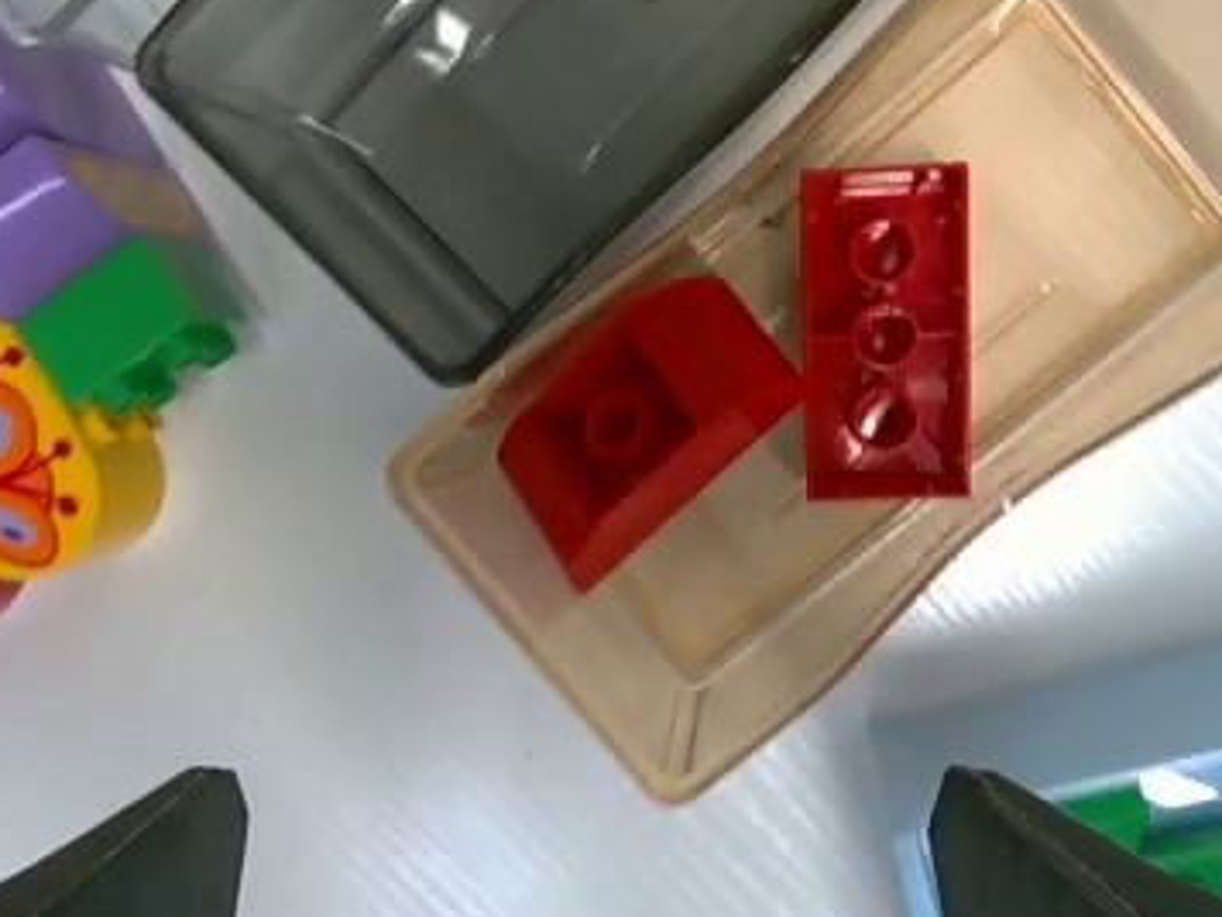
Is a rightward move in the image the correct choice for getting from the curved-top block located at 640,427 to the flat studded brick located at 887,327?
yes
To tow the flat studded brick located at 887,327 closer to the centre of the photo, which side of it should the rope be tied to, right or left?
left
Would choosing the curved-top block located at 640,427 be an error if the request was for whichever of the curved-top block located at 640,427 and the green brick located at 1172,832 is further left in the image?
no
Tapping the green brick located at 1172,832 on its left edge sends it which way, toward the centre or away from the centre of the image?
away from the centre
